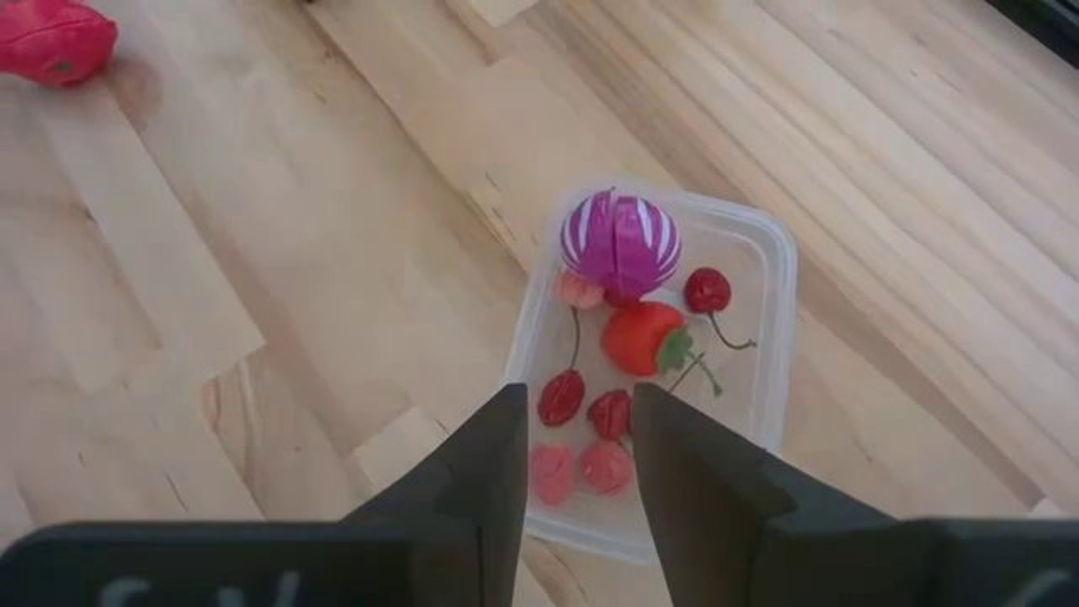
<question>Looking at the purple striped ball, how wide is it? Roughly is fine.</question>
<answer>5 cm</answer>
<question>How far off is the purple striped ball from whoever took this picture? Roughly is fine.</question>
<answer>24 cm</answer>
